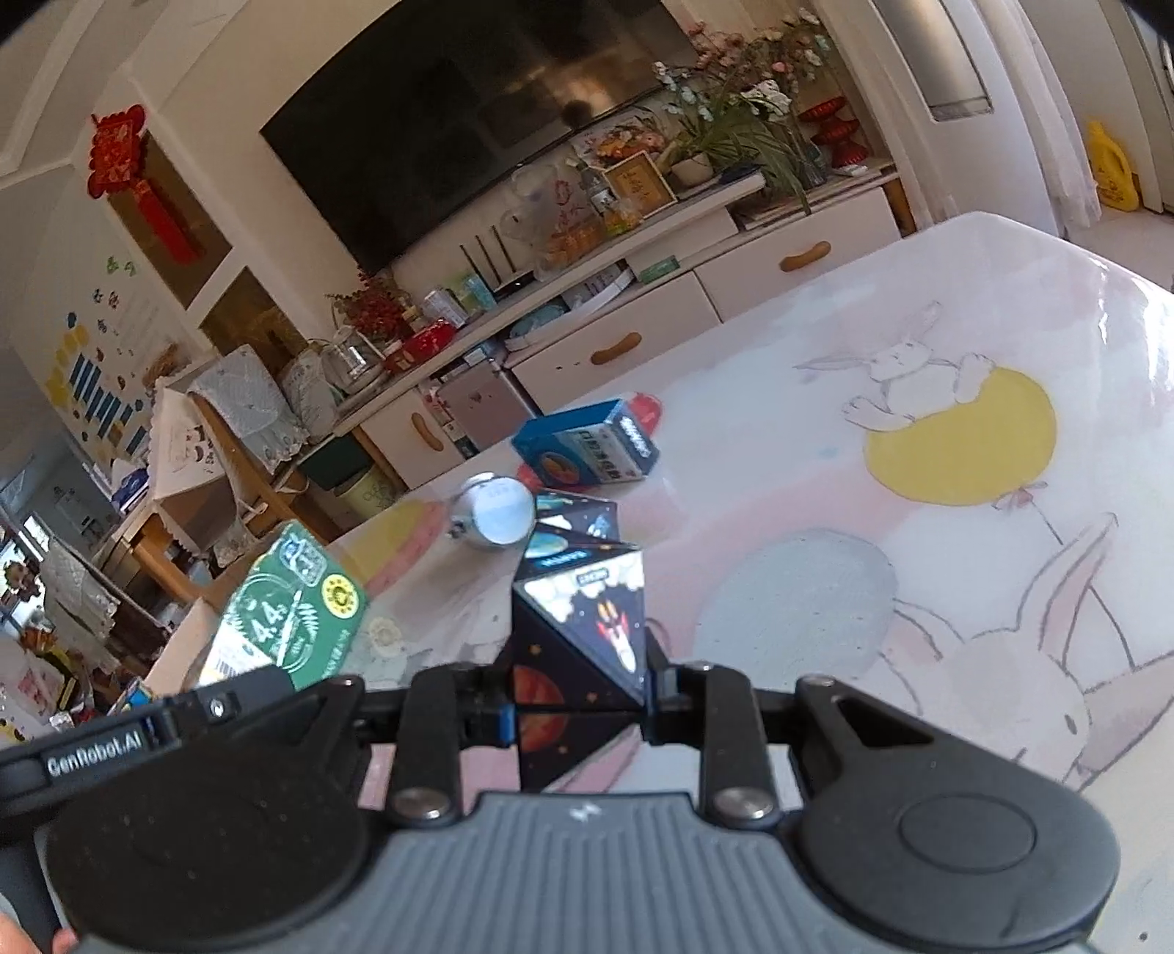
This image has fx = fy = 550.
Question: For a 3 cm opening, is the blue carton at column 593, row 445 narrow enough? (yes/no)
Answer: no

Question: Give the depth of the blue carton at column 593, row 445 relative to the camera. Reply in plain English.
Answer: The blue carton at column 593, row 445 sits 0.36 m from the camera.

